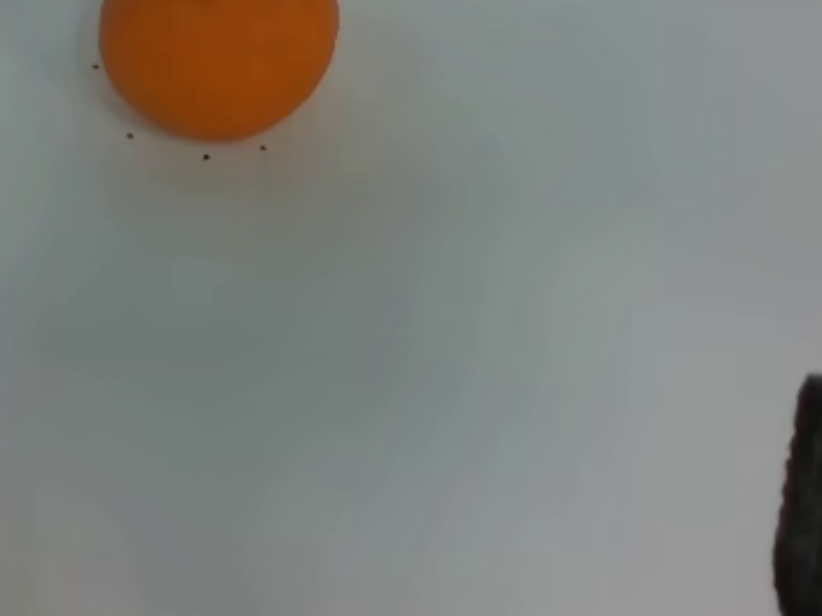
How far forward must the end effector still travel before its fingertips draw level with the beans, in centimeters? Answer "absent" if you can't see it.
absent
